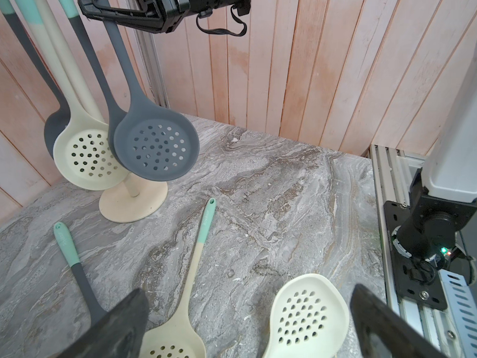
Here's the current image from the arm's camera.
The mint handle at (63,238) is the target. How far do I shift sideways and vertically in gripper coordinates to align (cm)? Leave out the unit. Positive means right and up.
[-33.1, -16.8]
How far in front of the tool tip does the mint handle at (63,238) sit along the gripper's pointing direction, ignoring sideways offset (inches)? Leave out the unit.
8.7
